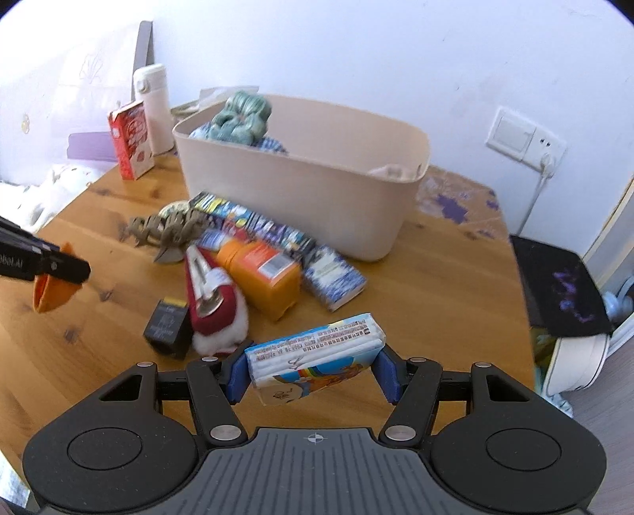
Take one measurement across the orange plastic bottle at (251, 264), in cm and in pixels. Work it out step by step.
Real span: about 8.8 cm
Opposite edges: (225, 243), (297, 302)
Span in the image = sqrt((297 - 225)^2 + (302 - 243)^2) = 93 px
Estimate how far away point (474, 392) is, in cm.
6.9
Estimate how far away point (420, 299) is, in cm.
29.3
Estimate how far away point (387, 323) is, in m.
0.28
